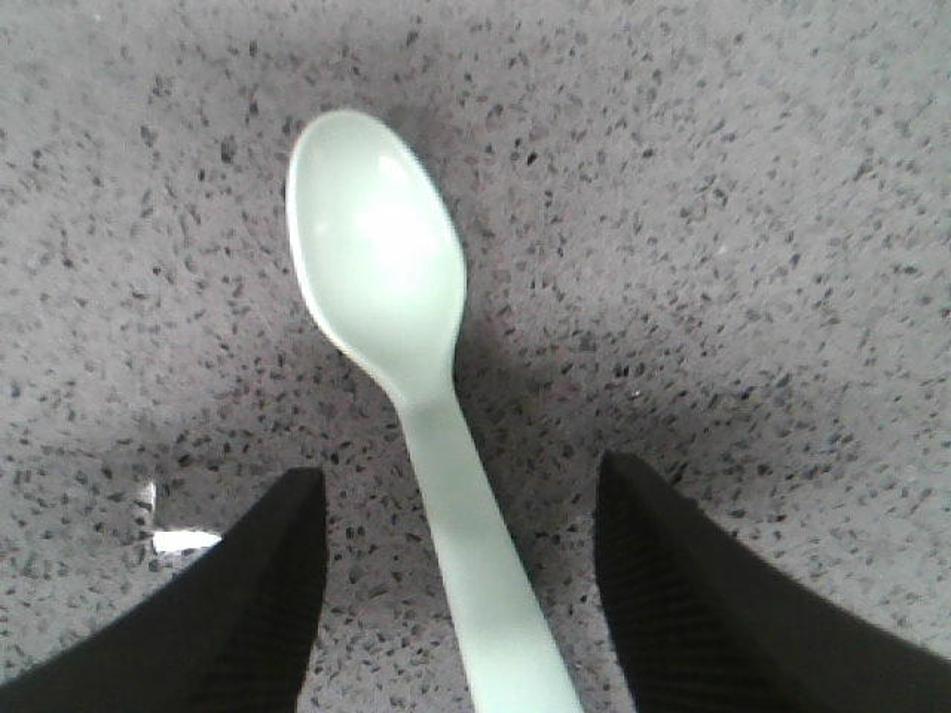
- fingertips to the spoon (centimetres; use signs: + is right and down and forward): -2, -3, +4
